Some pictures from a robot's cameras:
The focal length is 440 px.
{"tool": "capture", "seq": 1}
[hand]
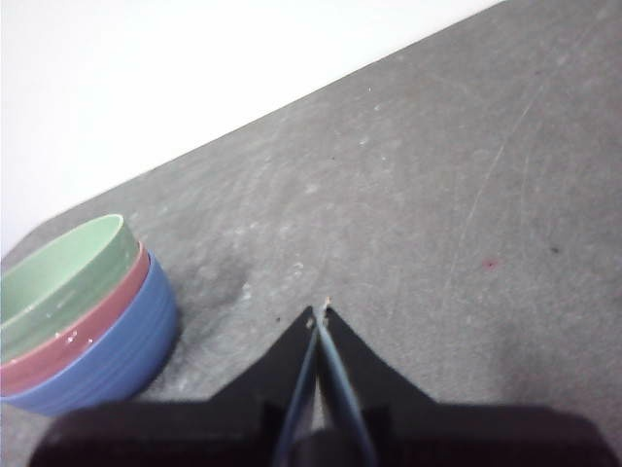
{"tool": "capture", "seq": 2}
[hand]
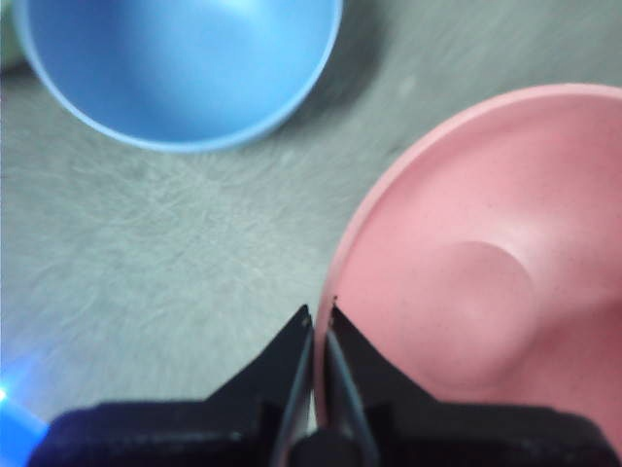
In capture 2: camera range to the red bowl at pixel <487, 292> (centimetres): 17.9
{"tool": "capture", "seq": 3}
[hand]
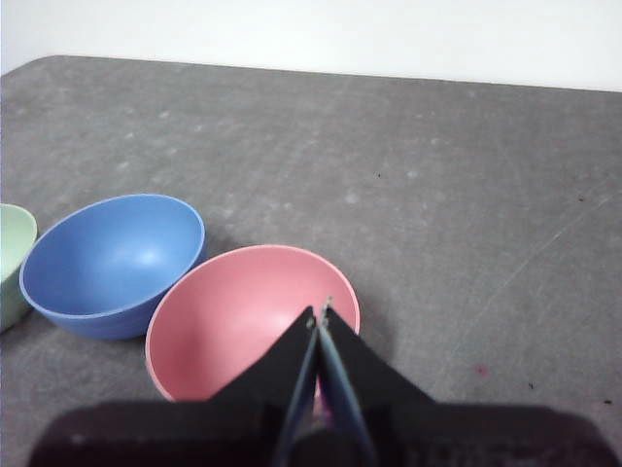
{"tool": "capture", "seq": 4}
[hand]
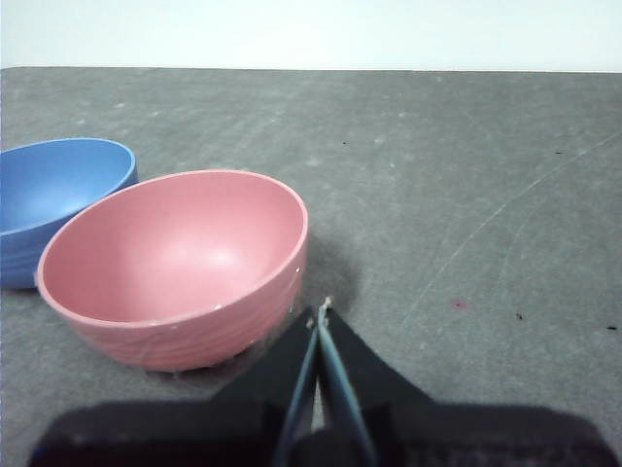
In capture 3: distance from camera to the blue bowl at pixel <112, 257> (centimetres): 43.4
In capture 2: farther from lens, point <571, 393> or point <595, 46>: point <595, 46>
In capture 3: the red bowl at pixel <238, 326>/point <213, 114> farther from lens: point <213, 114>
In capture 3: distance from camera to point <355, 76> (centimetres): 76.4
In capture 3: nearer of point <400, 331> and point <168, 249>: point <400, 331>
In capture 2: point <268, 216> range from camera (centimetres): 27.4
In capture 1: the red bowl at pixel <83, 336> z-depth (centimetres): 28.6
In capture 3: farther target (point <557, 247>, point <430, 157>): point <430, 157>
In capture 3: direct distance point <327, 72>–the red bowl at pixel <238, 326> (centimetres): 55.5
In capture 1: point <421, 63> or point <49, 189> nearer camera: point <421, 63>
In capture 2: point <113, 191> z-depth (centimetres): 27.1
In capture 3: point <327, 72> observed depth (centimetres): 78.3
